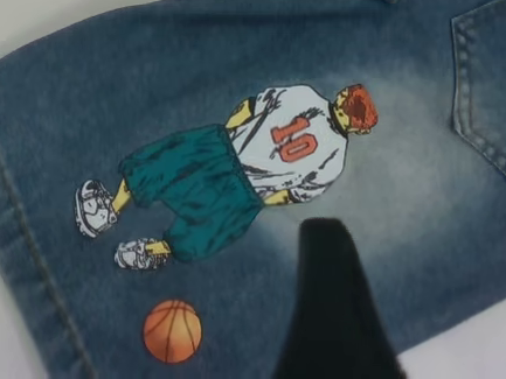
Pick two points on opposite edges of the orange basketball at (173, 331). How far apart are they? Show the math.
Real span ≈ 2.4 cm
Edge pixels: (144, 331), (201, 331)
Span in pixels = 201 − 144 = 57 px
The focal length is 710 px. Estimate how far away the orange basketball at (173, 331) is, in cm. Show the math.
Distance = focal length × real span ÷ span in pixels = 710 × 2.4 ÷ 57 = 29.9 cm
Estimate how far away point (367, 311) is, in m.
0.09
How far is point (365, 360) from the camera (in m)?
0.08
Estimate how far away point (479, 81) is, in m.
0.35
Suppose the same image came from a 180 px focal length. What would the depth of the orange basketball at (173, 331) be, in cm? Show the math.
Distance = focal length × real span ÷ span in pixels = 180 × 2.4 ÷ 57 = 7.6 cm
